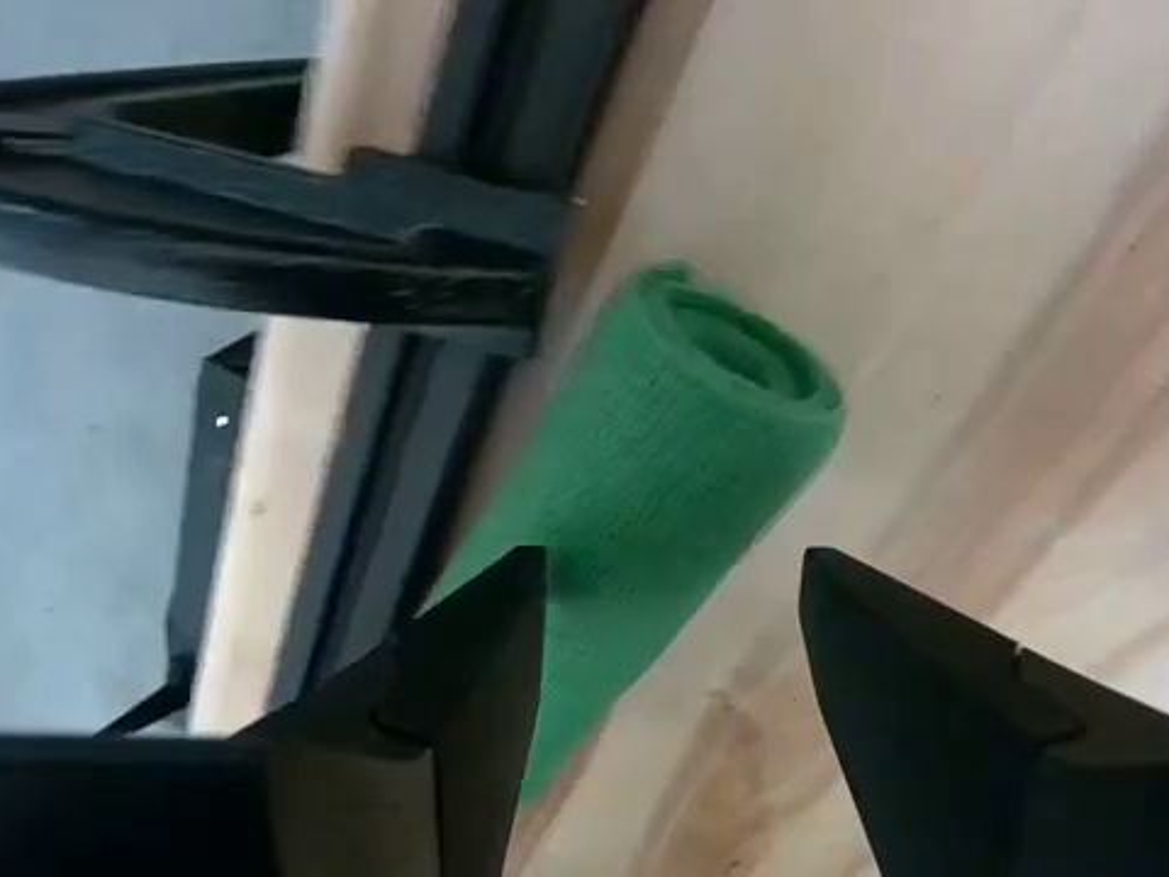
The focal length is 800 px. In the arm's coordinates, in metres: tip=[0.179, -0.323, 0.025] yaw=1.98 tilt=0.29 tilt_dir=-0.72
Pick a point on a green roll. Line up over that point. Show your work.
Green roll: at (683, 442)
Spot straight below the gripper: (676, 576)
Error right in the picture ≈ 0.000 m
Error up in the picture ≈ 0.021 m
Picture right, in the arm's axes = (cos(yaw), sin(yaw)) = (cos(1.98), sin(1.98)) = (-0.398, 0.917)
Picture up, in the arm's axes = (-sin(yaw), cos(yaw)) = (-0.917, -0.398)
Move = error right · picture right + error up · picture up = 0.000 · (-0.398, 0.917) + 0.021 · (-0.917, -0.398) = (-0.019, -0.008) m
New position = tip + move = (0.179, -0.323) + (-0.019, -0.008) = (0.160, -0.331) m
Distance to move = √((-0.019)² + (-0.008)²) = 0.021 m
Lined up before the move (within 0.02 m)? 0.021 ≥ 0.02, so no
